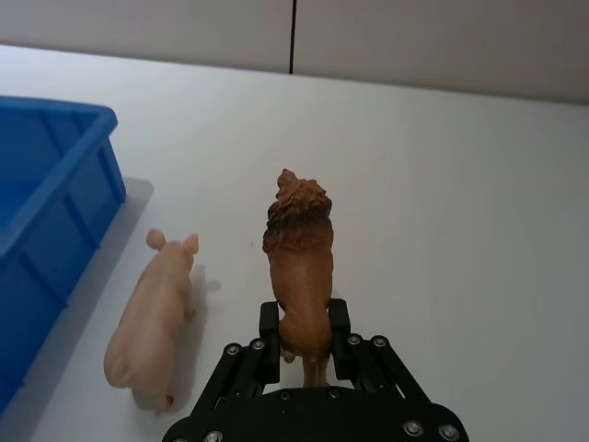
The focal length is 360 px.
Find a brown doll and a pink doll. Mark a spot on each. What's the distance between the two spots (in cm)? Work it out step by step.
Brown doll: pixel (298, 245), depth ≈ 16.3 cm
Pink doll: pixel (153, 319), depth ≈ 16.8 cm
Offset in the image plane ≈ 7.6 cm
Depth offset = 16.8 − 16.3 = 0.5 cm
Total distance = √(offset in the image plane² + depth offset²) = √(7.6² + 0.5²) = 7.6 cm
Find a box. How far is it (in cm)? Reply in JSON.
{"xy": [56, 115], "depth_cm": 24.9}
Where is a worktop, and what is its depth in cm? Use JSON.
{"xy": [442, 203], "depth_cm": 30.5}
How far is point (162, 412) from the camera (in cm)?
18.2
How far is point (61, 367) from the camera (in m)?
0.19
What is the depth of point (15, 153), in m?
0.27
